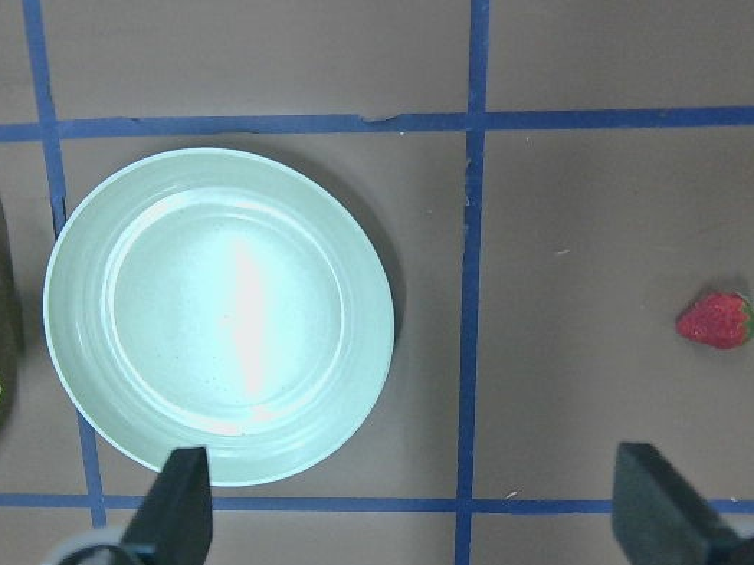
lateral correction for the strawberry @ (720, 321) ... right 17.8cm
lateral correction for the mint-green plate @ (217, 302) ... left
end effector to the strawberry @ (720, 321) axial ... 21.1cm
